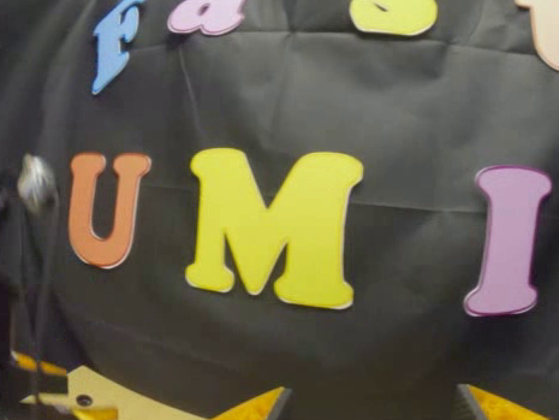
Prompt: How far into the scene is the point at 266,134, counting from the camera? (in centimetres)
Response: 77.9cm

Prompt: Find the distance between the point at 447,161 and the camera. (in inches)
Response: 27.1in

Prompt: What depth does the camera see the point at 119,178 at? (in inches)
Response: 36.2in

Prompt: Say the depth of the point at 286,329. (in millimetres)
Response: 753mm

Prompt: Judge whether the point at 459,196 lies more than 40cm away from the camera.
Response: yep

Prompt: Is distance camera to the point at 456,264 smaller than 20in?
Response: nope

